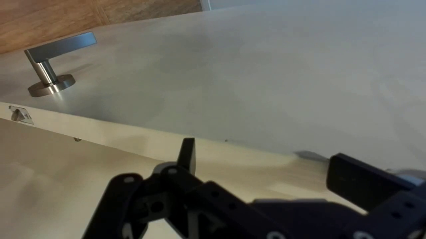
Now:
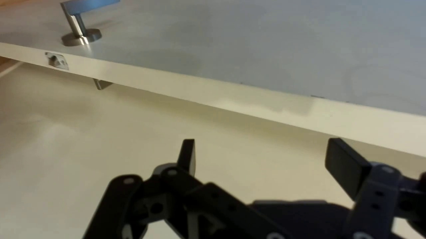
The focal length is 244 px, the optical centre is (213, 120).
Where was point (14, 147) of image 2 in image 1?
out of view
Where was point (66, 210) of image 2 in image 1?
out of view
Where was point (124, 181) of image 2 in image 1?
on the gripper
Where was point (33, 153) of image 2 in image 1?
out of view
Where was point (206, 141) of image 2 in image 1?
hidden
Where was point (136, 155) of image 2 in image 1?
hidden
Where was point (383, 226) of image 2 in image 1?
on the gripper
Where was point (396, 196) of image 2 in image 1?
on the gripper
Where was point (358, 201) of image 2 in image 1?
on the gripper
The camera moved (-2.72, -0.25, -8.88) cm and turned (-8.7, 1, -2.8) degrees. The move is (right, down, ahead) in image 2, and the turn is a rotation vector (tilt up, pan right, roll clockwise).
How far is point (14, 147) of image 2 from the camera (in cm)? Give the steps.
In image 1: out of view, so can't triangulate
Estimated depth ≈ 65.3 cm
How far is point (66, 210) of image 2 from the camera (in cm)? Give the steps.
In image 1: out of view, so can't triangulate
Estimated depth ≈ 48.3 cm
